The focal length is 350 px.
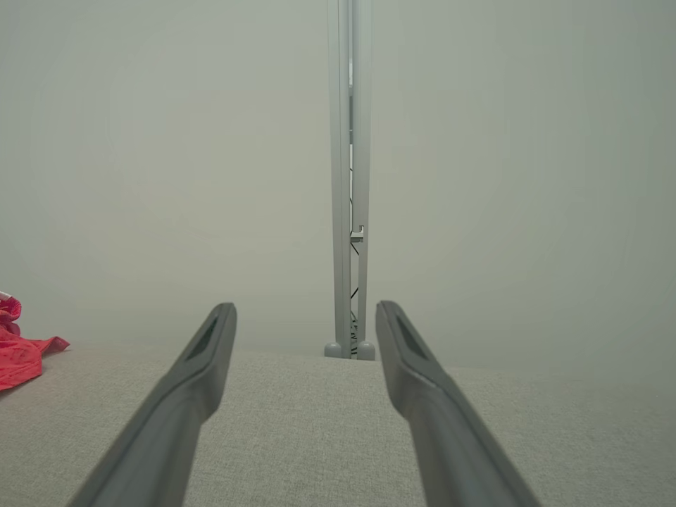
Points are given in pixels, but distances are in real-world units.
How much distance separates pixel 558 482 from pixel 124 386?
0.444 m

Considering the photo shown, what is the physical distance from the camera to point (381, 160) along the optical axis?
2.186ft

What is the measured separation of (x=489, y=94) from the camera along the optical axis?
61.3cm

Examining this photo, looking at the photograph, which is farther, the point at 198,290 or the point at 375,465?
the point at 198,290

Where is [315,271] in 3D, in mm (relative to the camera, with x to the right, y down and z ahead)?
(-48, 38, 735)

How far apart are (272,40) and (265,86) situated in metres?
0.079

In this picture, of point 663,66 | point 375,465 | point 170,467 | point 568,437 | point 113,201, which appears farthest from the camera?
point 113,201

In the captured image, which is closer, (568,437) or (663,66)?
(568,437)

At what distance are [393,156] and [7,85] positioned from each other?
2.763ft

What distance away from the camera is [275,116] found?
25.81 inches

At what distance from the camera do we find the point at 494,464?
60mm

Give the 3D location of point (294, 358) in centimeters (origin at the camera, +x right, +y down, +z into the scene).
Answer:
(-6.1, 14.8, 49.2)

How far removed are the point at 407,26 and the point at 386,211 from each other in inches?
12.53

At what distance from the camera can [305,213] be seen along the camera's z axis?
0.703 m

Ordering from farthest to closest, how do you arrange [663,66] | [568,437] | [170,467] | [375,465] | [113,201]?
[113,201]
[663,66]
[568,437]
[375,465]
[170,467]

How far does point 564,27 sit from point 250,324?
31.04 inches

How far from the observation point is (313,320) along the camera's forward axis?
76.6 centimetres

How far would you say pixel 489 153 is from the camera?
2.102 feet

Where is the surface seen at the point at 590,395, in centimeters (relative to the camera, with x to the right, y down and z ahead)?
(28.8, 16.2, 42.2)

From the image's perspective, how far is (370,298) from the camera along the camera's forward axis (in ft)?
2.448

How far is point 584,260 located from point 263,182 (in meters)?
0.615

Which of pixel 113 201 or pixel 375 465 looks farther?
pixel 113 201

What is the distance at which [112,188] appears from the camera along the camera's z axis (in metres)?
0.719
